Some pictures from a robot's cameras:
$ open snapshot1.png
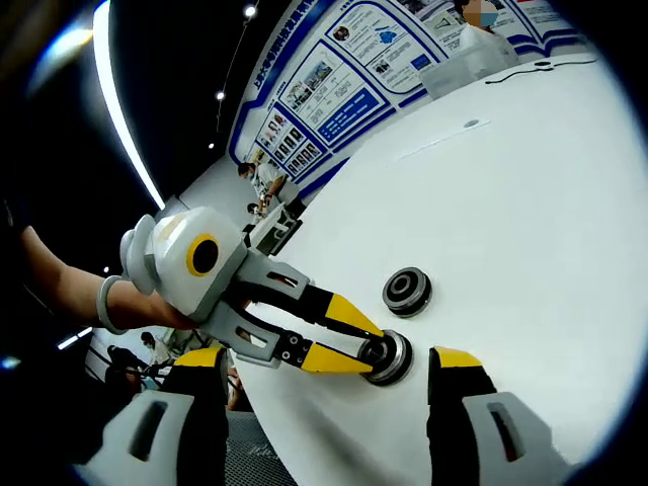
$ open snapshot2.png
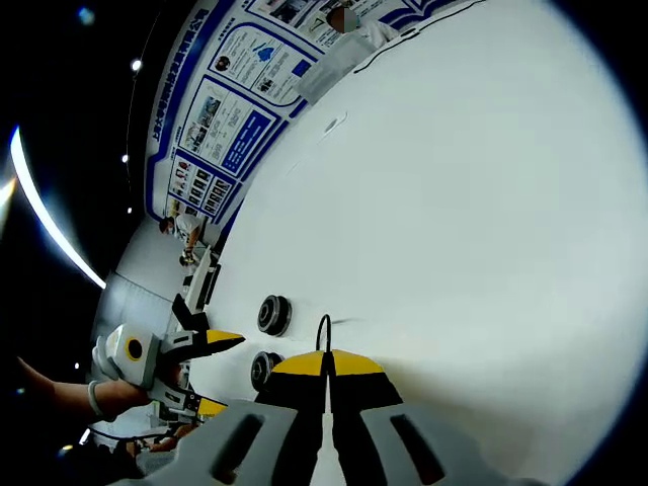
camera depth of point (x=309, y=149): 0.465 meters.
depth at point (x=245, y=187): 2.742 meters.
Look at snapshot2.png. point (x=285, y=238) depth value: 0.321 meters.
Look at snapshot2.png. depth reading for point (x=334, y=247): 0.208 meters.
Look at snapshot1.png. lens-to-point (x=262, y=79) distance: 2.087 meters.
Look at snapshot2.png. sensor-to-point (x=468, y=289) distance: 0.094 meters.
